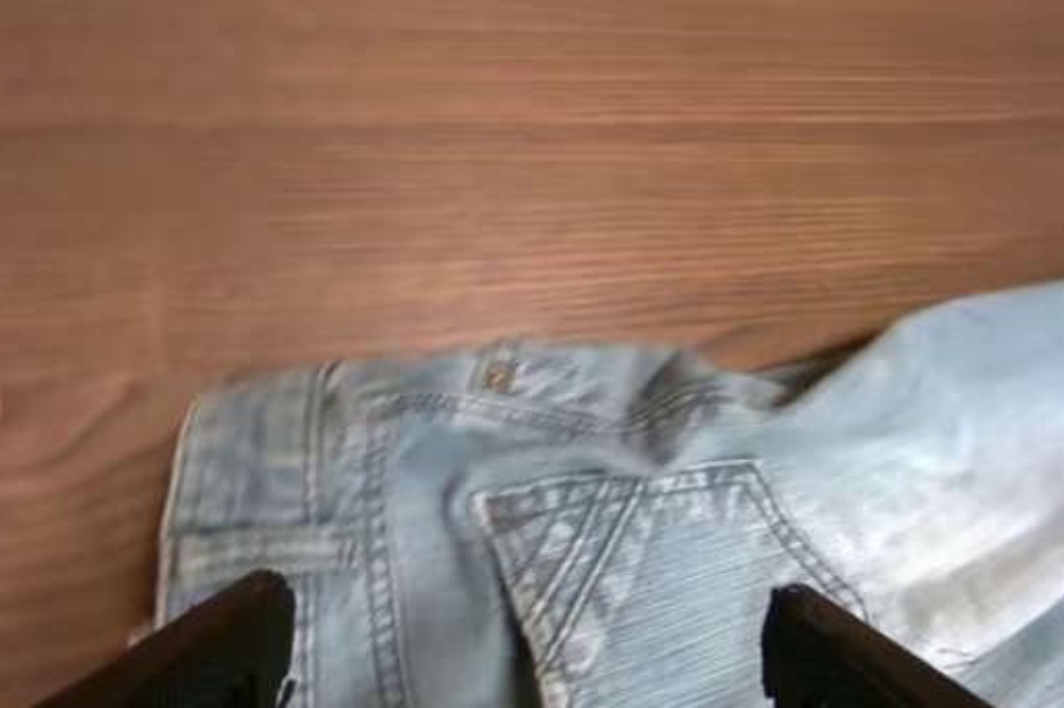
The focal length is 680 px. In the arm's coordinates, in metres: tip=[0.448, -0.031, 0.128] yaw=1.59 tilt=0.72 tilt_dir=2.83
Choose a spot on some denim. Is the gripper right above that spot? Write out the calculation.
Denim: pixel (535, 512)
Spot straight below the gripper: (423, 558)
Error right in the image ≈ 0.037 m
Error up in the image ≈ 0.015 m
Image right, in the arm's axes = (cos(yaw), sin(yaw)) = (cos(1.59), sin(1.59)) = (-0.019, 1.000)
Image up, in the arm's axes = (-sin(yaw), cos(yaw)) = (-1.000, -0.019)
Move = error right * image right + error up * image up = 0.037 * (-0.019, 1.000) + 0.015 * (-1.000, -0.019) = (-0.016, 0.037) m
New position = tip + move = (0.448, -0.031) + (-0.016, 0.037) = (0.432, 0.006) m
Distance to move = sqrt((-0.016)^2 + 0.037^2) = 0.040 m
Lined up (within 0.02 m)? 0.040 >= 0.02, so no
